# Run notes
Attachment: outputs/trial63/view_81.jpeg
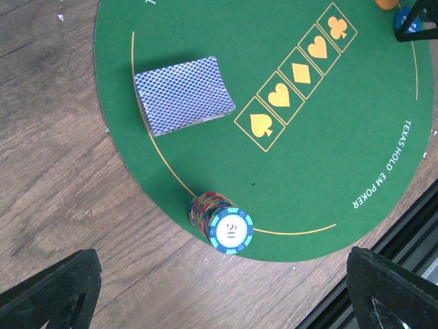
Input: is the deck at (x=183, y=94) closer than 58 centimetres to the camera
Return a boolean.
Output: true
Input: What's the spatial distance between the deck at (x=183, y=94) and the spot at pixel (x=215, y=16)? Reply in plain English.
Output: The vector from the deck at (x=183, y=94) to the spot at pixel (x=215, y=16) has a length of 11.8 centimetres.
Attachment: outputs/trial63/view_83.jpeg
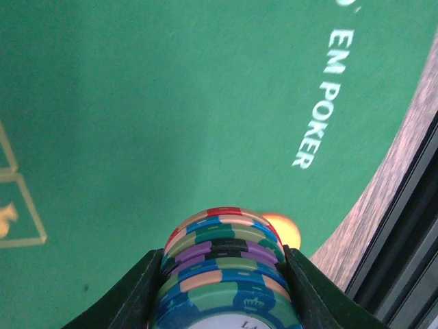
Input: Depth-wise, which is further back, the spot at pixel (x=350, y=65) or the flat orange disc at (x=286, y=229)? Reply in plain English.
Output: From the camera's viewpoint, the farther of the spot at pixel (x=350, y=65) and the flat orange disc at (x=286, y=229) is the flat orange disc at (x=286, y=229).
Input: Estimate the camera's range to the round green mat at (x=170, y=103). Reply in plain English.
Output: The camera depth at the round green mat at (x=170, y=103) is 13.0 centimetres.
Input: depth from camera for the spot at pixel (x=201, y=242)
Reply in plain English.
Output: From the viewpoint of this photo, the spot at pixel (x=201, y=242) is 8.0 centimetres away.
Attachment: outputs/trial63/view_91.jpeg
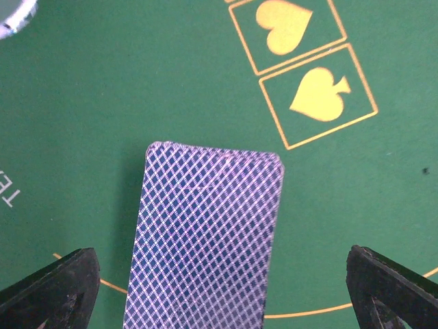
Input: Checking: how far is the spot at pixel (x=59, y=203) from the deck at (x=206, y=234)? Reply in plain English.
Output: The real-world distance between the spot at pixel (x=59, y=203) and the deck at (x=206, y=234) is approximately 9.2 centimetres.
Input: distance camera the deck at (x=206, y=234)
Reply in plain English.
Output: Along the camera's viewing axis, the deck at (x=206, y=234) is 11.8 centimetres out.
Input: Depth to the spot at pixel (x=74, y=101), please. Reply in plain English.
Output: The distance from the camera to the spot at pixel (x=74, y=101) comes out to 15.2 centimetres.
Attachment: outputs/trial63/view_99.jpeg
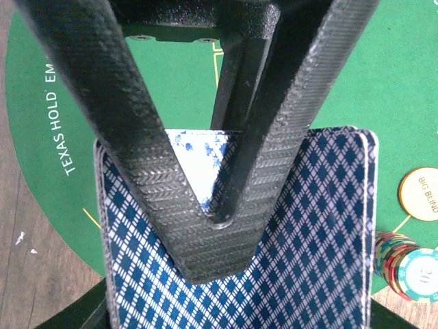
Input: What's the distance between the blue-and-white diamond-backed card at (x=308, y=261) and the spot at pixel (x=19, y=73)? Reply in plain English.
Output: The Euclidean distance from the blue-and-white diamond-backed card at (x=308, y=261) to the spot at pixel (x=19, y=73) measures 33.2 centimetres.
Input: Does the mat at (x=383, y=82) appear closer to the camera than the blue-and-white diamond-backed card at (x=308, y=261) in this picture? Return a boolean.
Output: false
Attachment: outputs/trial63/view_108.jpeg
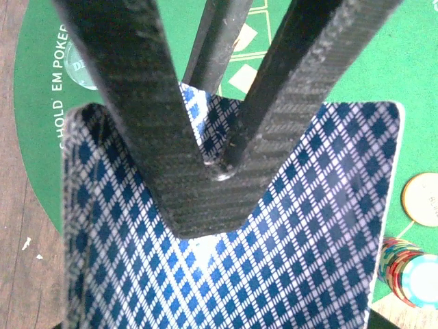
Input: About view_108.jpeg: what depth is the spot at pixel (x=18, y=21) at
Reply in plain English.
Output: The estimated depth of the spot at pixel (x=18, y=21) from the camera is 28.4 centimetres.
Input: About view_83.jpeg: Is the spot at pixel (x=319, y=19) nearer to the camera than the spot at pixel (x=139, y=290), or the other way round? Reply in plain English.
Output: Looking at the spot at pixel (x=139, y=290) and the spot at pixel (x=319, y=19), the camera sits closer to the spot at pixel (x=139, y=290).
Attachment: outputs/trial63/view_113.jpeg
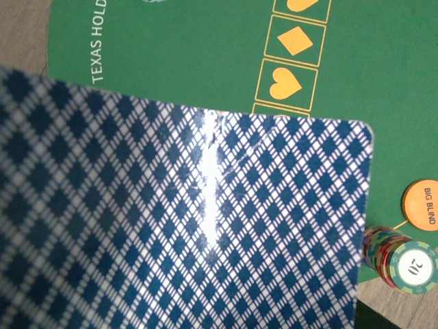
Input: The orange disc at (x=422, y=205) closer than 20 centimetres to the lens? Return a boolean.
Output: false
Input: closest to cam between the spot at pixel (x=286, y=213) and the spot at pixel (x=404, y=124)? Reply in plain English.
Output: The nearer to the camera, of the spot at pixel (x=286, y=213) and the spot at pixel (x=404, y=124), is the spot at pixel (x=286, y=213).
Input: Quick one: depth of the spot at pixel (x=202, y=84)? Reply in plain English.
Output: In camera coordinates, the spot at pixel (x=202, y=84) has a depth of 26.1 centimetres.
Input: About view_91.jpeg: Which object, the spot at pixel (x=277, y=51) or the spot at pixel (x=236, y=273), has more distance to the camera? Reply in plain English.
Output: Depth comparison of the spot at pixel (x=277, y=51) and the spot at pixel (x=236, y=273): the farther is the spot at pixel (x=277, y=51).
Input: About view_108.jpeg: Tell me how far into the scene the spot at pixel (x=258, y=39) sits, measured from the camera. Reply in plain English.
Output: The range from the camera to the spot at pixel (x=258, y=39) is 26.3 centimetres.
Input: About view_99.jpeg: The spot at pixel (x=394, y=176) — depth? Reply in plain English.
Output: From where the picture was taken, the spot at pixel (x=394, y=176) is about 25.0 centimetres away.
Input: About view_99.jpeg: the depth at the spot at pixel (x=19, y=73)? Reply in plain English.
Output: The range from the camera to the spot at pixel (x=19, y=73) is 27.2 centimetres.
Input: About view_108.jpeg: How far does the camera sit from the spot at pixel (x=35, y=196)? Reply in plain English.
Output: Along the camera's viewing axis, the spot at pixel (x=35, y=196) is 27.6 centimetres out.
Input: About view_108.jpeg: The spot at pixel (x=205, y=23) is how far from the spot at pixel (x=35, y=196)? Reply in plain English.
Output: The spot at pixel (x=35, y=196) and the spot at pixel (x=205, y=23) sit about 27.9 centimetres from each other.
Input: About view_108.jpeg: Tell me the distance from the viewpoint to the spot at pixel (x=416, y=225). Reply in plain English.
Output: Looking through the camera, the spot at pixel (x=416, y=225) is about 24.7 centimetres away.
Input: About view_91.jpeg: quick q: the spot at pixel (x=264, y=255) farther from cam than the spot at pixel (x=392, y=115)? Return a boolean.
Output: false
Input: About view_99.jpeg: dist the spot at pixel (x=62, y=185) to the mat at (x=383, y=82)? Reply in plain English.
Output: In the real scene, the spot at pixel (x=62, y=185) and the mat at (x=383, y=82) are separated by 32.9 centimetres, point to point.
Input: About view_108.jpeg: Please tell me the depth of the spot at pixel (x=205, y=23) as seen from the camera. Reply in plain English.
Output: The depth of the spot at pixel (x=205, y=23) is 8.5 centimetres.
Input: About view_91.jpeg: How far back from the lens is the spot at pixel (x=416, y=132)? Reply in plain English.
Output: The spot at pixel (x=416, y=132) sits 15.0 centimetres from the camera.
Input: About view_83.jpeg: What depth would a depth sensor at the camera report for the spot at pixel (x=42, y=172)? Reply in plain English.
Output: The distance between the lens and the spot at pixel (x=42, y=172) is 13.7 centimetres.
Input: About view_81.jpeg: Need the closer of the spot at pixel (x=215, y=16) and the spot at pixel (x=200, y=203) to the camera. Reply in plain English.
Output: Looking at the spot at pixel (x=215, y=16) and the spot at pixel (x=200, y=203), the camera sits closer to the spot at pixel (x=200, y=203).
